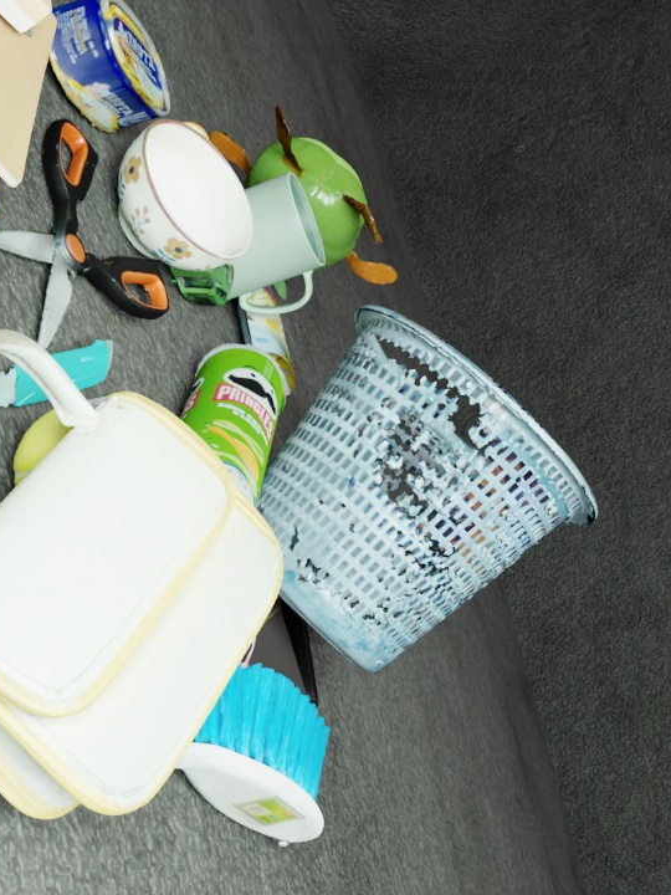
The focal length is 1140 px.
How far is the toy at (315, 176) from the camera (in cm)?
109.5
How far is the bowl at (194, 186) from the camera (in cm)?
84.4
